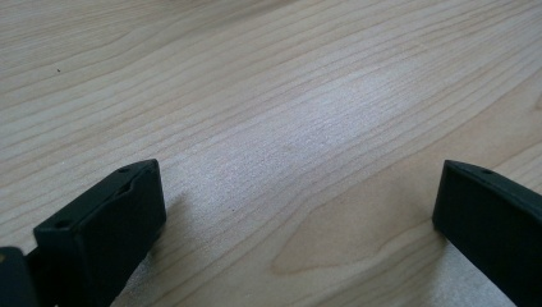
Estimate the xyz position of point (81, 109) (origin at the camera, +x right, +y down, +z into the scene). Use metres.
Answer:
(-0.080, -0.018, 0.116)

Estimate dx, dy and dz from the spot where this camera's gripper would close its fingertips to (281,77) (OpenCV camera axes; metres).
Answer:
(-0.005, -0.041, 0.012)

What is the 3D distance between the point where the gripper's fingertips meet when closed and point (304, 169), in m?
0.008

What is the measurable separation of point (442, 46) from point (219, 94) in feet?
0.361

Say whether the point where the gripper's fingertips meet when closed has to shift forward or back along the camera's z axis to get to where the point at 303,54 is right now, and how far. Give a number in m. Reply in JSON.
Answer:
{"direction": "forward", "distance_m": 0.018}

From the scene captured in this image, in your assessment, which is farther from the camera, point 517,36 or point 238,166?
point 517,36

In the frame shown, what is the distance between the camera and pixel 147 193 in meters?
0.076

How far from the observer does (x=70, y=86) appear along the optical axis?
0.399 feet

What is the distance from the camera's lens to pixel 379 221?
0.096m

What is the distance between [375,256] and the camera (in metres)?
0.091

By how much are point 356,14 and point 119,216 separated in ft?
0.466

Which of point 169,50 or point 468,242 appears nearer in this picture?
point 468,242

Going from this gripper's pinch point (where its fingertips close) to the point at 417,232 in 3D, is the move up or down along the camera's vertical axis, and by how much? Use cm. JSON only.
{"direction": "down", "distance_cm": 2.1}

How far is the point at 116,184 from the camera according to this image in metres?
0.068

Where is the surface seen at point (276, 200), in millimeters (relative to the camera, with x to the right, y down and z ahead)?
(3, 17, 100)

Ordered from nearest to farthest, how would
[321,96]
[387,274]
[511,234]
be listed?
[511,234] < [387,274] < [321,96]

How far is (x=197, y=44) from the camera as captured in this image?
0.437 ft

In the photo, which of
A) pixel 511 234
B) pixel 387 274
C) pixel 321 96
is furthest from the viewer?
pixel 321 96

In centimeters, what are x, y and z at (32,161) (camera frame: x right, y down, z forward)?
(-9.1, 0.3, 10.6)

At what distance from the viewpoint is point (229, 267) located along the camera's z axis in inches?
3.53

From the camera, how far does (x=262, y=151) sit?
0.355 feet

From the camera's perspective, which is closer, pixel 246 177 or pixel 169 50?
pixel 246 177

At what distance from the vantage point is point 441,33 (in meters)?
0.137

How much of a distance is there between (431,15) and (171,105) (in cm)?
13.8

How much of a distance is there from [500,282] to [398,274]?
1.11 inches

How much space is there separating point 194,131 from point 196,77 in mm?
28

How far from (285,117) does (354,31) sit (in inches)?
2.46
